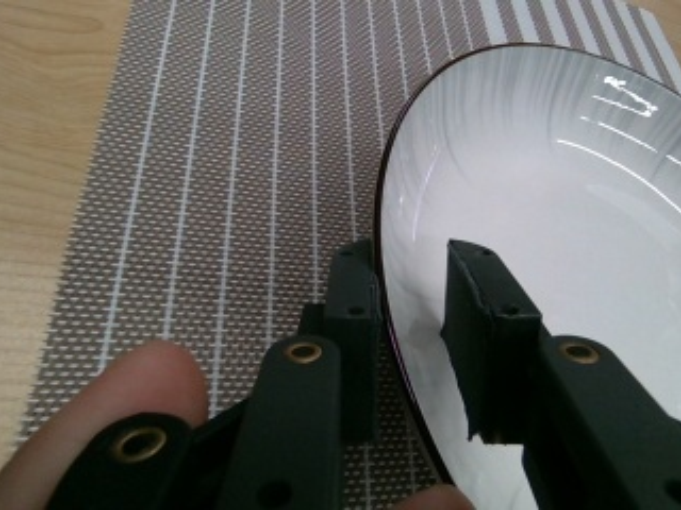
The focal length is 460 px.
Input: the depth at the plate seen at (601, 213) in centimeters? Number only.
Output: 17
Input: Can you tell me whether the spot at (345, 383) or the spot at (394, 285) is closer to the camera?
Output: spot at (345, 383)
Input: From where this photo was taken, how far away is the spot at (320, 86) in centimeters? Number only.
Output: 17
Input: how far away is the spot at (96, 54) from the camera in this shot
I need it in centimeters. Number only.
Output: 15
